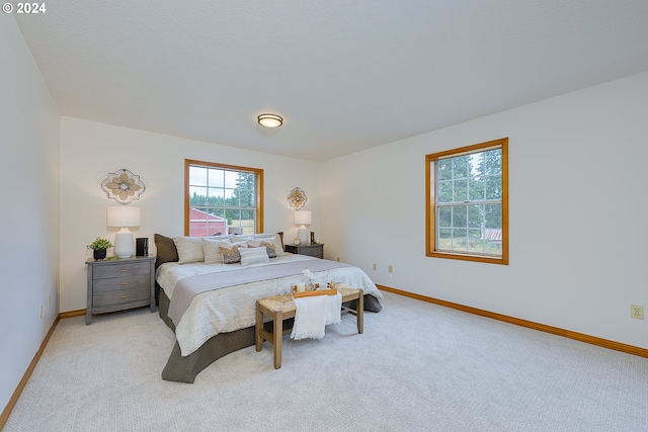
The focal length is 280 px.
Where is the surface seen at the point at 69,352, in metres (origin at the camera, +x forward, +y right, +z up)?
(2.47, -2.24, -1.20)

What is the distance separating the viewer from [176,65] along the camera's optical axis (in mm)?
2256

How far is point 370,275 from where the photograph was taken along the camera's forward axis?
15.9 ft

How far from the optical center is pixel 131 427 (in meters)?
1.59

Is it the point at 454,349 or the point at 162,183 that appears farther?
the point at 162,183

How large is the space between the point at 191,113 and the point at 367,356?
3.17 meters

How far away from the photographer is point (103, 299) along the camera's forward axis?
3.21m

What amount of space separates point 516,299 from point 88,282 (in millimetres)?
4801

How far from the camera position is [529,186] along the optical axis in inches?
121

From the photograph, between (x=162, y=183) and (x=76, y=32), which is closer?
(x=76, y=32)

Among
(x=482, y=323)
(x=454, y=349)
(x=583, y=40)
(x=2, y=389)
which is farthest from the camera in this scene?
(x=482, y=323)

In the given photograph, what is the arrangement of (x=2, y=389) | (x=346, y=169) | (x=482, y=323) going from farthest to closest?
(x=346, y=169) → (x=482, y=323) → (x=2, y=389)

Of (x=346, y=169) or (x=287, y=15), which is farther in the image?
(x=346, y=169)

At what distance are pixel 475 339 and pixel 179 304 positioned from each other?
2.81 metres

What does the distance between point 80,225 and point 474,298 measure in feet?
16.3

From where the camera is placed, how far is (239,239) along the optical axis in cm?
414

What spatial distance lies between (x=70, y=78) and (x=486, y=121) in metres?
4.31

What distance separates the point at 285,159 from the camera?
534 centimetres

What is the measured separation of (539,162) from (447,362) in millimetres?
2301

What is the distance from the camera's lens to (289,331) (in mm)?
2482

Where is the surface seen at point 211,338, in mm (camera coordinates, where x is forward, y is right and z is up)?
(2293, -922, -1000)

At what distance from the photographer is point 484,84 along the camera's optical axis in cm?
262

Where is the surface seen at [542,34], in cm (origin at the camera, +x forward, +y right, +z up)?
(192, 149, 124)
